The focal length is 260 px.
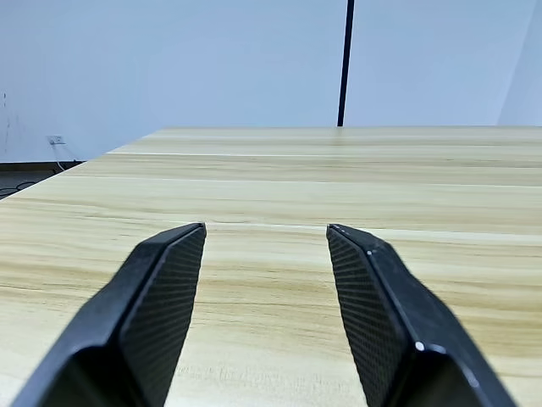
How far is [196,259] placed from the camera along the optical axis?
0.09m

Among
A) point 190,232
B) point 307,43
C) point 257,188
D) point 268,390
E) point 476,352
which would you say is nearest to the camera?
point 476,352

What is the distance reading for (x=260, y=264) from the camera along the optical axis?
22.6 cm

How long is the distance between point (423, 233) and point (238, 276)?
0.19 metres

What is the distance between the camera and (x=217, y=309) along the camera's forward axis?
186 millimetres

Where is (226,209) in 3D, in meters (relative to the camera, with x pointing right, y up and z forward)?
(-0.058, 0.011, 0.322)

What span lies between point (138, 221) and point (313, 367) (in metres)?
0.25

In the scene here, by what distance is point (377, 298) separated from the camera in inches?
2.37

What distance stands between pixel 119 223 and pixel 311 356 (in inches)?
9.99

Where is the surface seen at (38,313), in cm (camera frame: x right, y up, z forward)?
(-17.0, -6.9, 18.5)

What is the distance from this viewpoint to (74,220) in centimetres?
30.2

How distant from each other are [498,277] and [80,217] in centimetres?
42.5

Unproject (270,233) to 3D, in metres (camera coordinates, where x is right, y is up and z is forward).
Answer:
(-0.002, -0.016, 0.270)

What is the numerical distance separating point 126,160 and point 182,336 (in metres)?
0.55

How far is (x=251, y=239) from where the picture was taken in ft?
0.86

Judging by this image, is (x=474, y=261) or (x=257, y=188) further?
(x=257, y=188)

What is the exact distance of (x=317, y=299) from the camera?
0.19m

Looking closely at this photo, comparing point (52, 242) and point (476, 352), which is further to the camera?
point (52, 242)

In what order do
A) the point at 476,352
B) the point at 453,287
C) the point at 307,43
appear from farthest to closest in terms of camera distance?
the point at 307,43, the point at 453,287, the point at 476,352

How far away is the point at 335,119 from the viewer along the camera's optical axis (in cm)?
94.5

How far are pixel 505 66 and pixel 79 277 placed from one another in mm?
1316

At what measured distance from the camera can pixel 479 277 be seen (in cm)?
20.3

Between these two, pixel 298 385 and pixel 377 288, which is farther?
pixel 298 385
